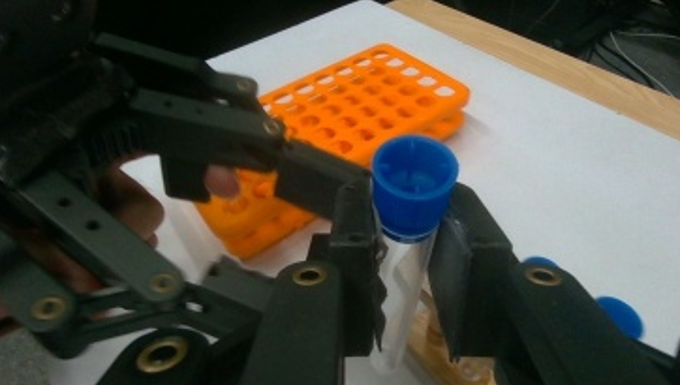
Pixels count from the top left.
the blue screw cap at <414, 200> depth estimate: 6.4 cm
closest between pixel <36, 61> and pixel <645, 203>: Pixel <36, 61>
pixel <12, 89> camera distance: 11.8 cm
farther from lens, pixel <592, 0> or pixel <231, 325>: Pixel <592, 0>
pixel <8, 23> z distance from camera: 10.9 cm
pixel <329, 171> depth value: 13.2 cm
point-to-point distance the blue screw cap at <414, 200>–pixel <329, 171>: 7.0 cm
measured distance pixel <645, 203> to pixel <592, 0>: 151.1 cm
